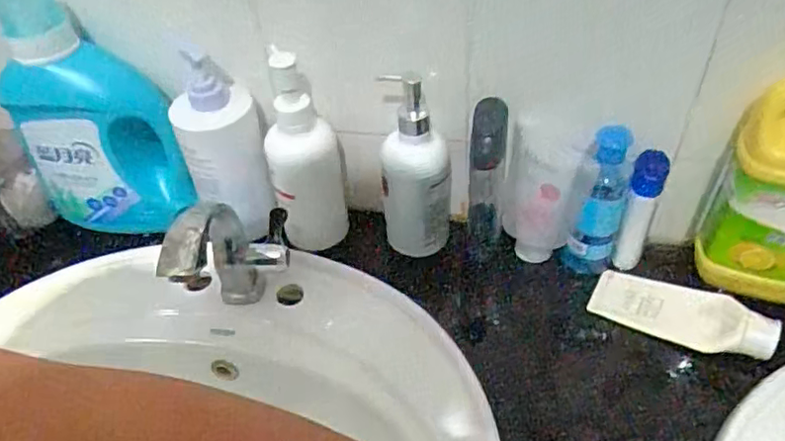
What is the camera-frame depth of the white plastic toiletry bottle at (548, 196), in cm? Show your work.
Edges: (556, 121), (521, 260)
Physical size across the view ≈ 13.9 cm
Apparent size = √((556 - 521)² + (260 - 121)²) = 143 px
Focal length ≈ 600 px
Distance = focal length · physical size / apparent size = 600 · 13.9 / 143 = 58.3 cm
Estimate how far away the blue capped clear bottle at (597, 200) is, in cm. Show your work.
Edges: (613, 125), (584, 274)
Physical size across the view ≈ 14.1 cm
Apparent size = √((613 - 584)² + (274 - 125)²) = 152 px
Distance = focal length · physical size / apparent size = 600 · 14.1 / 152 = 55.7 cm
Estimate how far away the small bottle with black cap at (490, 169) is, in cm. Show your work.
Edges: (491, 96), (480, 243)
Physical size across the view ≈ 14.5 cm
Apparent size = √((491 - 480)² + (243 - 96)²) = 147 px
Distance = focal length · physical size / apparent size = 600 · 14.5 / 147 = 59.2 cm
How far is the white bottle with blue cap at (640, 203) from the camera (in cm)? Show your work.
Edges: (658, 150), (619, 270)
Physical size across the view ≈ 12.1 cm
Apparent size = √((658 - 619)² + (270 - 150)²) = 126 px
Distance = focal length · physical size / apparent size = 600 · 12.1 / 126 = 57.6 cm
